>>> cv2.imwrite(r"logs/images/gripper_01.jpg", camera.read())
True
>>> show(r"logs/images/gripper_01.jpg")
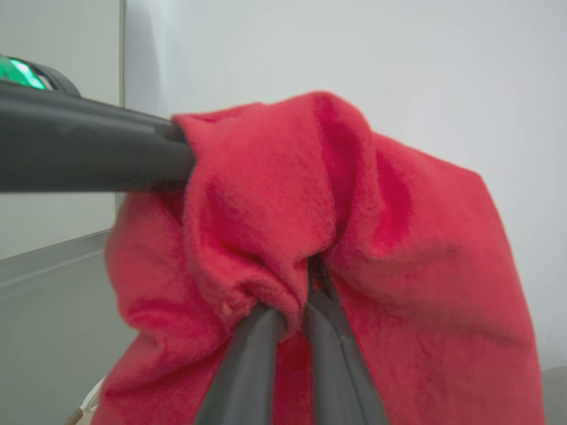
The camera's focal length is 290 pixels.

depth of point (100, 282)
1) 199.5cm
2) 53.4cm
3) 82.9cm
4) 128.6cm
3) 82.9cm

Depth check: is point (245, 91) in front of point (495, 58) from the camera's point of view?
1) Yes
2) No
2) No

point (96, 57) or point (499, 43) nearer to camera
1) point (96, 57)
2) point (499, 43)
2) point (499, 43)

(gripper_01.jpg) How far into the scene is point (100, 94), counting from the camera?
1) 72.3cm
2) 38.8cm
1) 72.3cm

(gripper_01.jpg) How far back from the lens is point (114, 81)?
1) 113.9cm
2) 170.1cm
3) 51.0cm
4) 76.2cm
4) 76.2cm

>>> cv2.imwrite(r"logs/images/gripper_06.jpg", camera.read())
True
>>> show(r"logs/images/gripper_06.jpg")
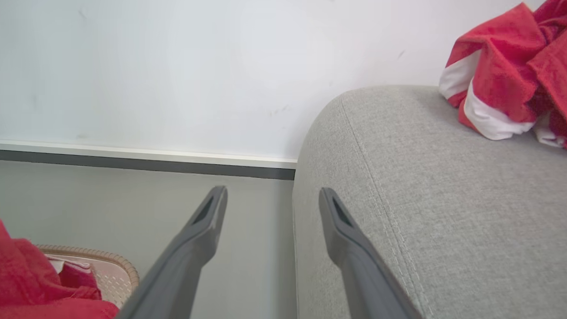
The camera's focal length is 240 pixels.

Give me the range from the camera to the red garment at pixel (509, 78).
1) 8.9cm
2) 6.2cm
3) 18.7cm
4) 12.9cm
3) 18.7cm

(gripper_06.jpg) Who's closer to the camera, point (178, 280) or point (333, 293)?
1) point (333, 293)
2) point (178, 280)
2) point (178, 280)

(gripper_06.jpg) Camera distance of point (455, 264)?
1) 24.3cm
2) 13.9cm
2) 13.9cm

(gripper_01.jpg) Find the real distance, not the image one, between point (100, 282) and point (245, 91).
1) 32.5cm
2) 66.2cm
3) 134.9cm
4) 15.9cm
2) 66.2cm

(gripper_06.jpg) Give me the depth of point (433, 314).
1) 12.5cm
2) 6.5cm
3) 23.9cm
1) 12.5cm

